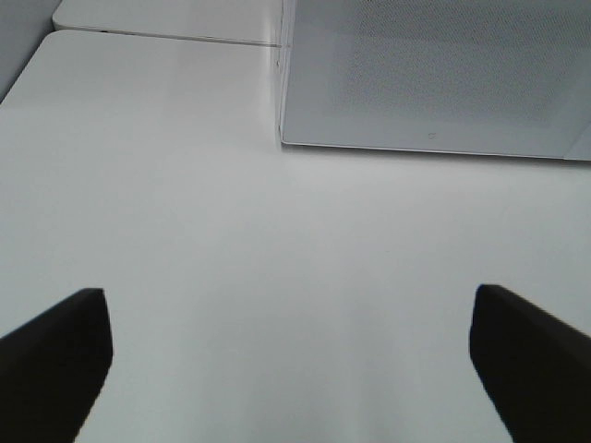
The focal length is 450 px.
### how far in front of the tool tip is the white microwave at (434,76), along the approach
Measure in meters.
The forward offset of the white microwave at (434,76) from the gripper's fingertips along the tool axis is 0.370 meters.

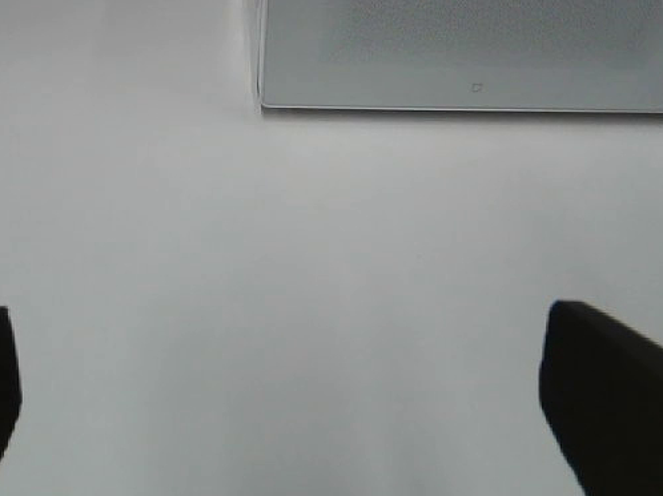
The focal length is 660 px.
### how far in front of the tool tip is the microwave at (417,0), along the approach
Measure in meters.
The forward offset of the microwave at (417,0) from the gripper's fingertips along the tool axis is 0.365 meters.

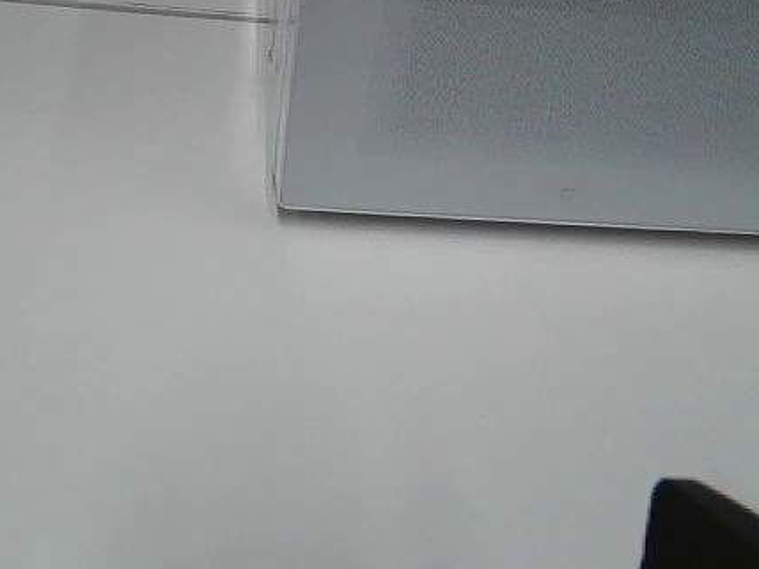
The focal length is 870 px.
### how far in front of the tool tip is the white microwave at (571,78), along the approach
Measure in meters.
The forward offset of the white microwave at (571,78) from the gripper's fingertips along the tool axis is 0.370 meters.

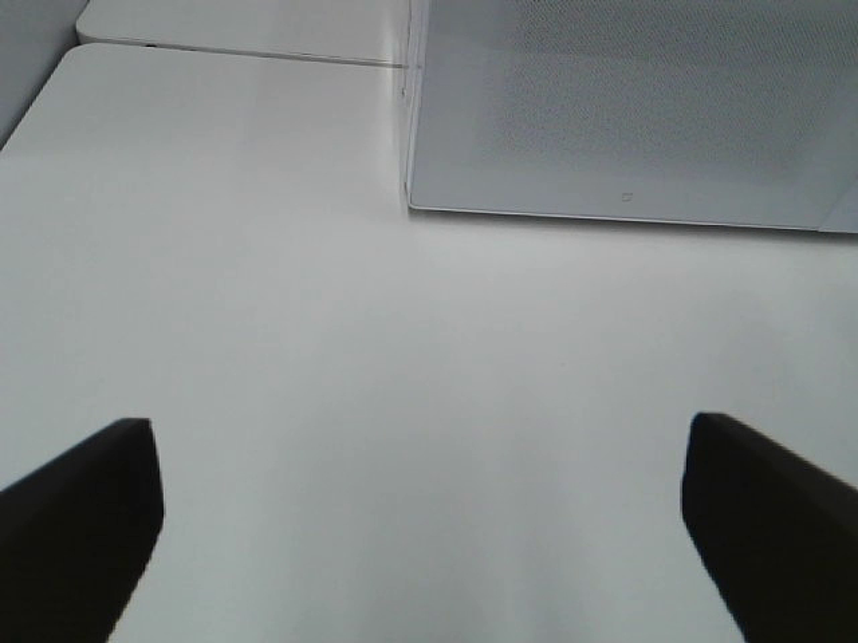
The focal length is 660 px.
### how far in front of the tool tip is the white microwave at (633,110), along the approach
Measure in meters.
The forward offset of the white microwave at (633,110) from the gripper's fingertips along the tool axis is 0.370 meters.

